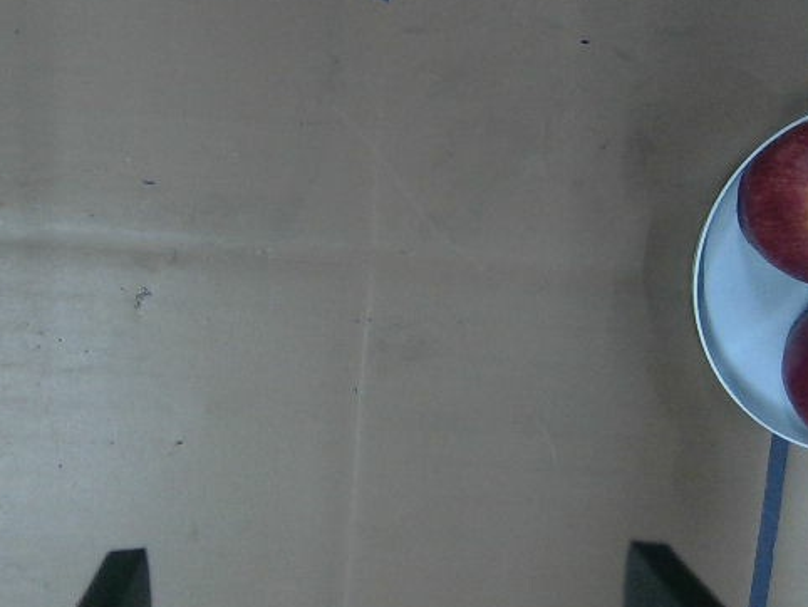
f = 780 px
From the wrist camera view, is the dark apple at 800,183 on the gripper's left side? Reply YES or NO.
NO
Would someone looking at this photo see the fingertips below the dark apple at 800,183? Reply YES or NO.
YES.
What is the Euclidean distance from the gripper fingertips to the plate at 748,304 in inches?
Estimated at 12.7 inches.
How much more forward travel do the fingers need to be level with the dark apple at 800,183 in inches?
Roughly 7.6 inches ahead of the tips.
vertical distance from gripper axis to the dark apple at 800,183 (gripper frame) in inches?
3.3 inches up.
